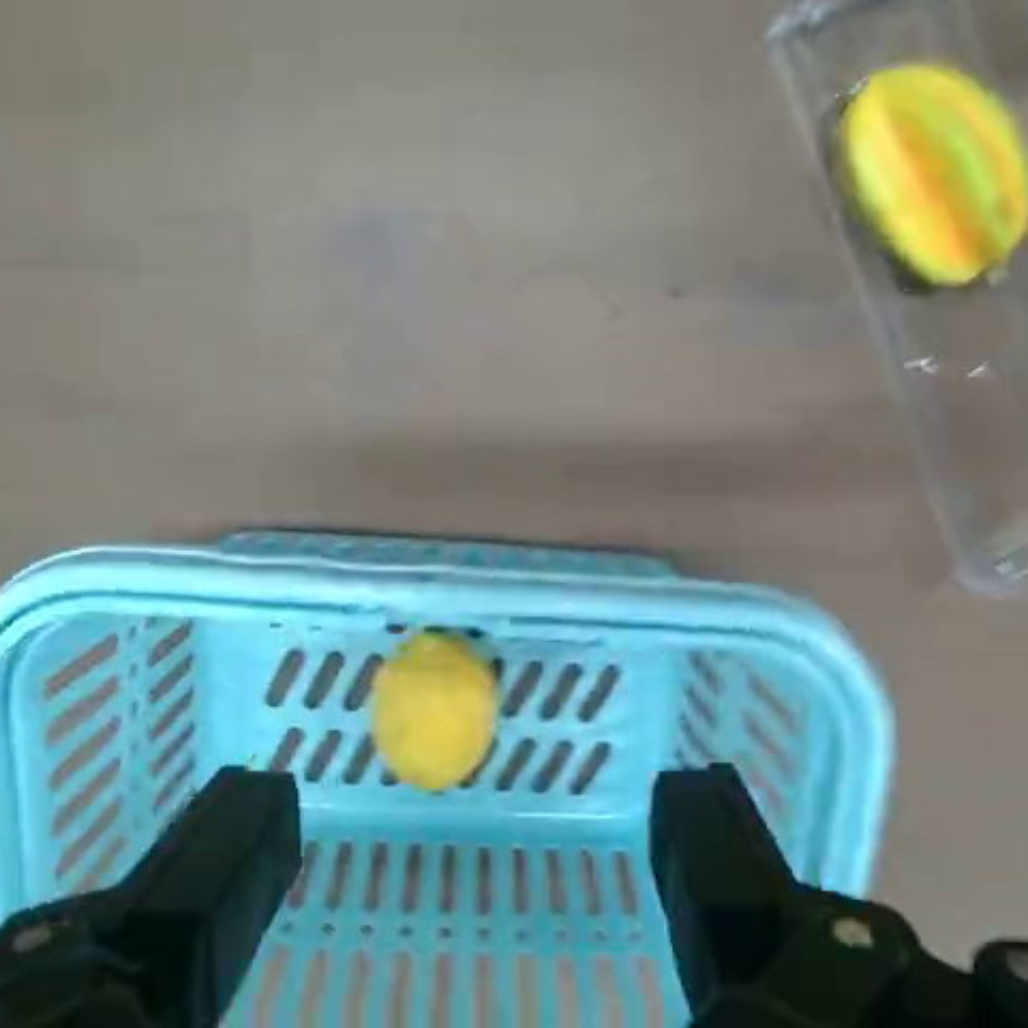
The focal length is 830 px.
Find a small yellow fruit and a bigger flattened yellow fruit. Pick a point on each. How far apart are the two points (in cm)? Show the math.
Small yellow fruit: at (433, 709), depth ≈ 40.6 cm
Bigger flattened yellow fruit: at (936, 170), depth ≈ 35.9 cm
Offset in the image plane ≈ 33.3 cm
Depth offset = 40.6 - 35.9 = 4.7 cm
Distance = √(offset in the image plane² + depth offset²) = √(33.3² + 4.7²) = 33.6 cm
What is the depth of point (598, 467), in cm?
44.2
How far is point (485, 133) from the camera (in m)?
0.402
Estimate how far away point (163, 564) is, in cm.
26.4
